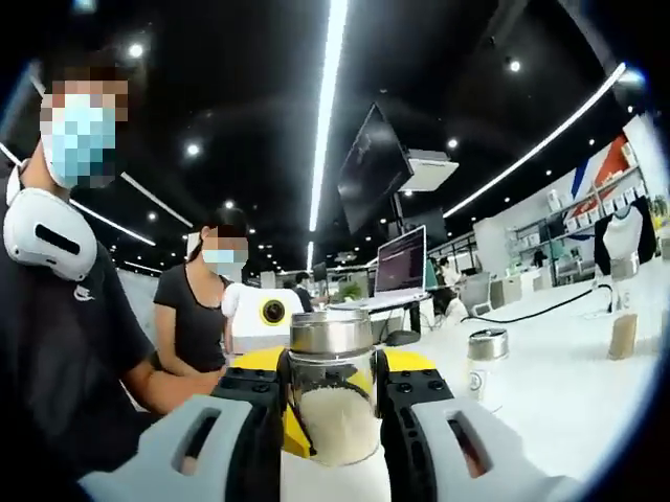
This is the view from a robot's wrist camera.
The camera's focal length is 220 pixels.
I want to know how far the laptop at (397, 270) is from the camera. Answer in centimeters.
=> 86.1 cm
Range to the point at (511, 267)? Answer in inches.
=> 116.3 in
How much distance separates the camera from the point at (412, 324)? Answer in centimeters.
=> 82.8 cm
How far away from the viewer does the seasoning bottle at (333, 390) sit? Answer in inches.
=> 3.4 in
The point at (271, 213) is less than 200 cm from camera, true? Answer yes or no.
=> no
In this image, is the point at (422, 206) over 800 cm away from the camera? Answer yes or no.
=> no
